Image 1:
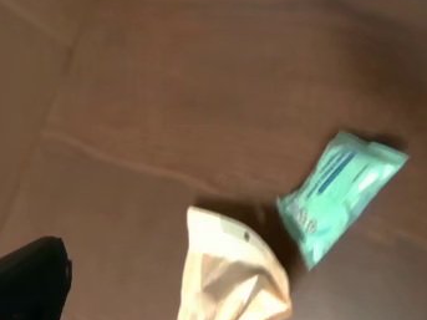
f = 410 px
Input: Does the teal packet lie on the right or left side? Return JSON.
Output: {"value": "right"}
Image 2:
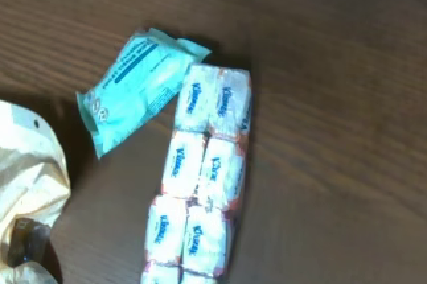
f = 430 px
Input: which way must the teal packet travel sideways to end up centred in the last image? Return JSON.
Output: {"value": "right"}
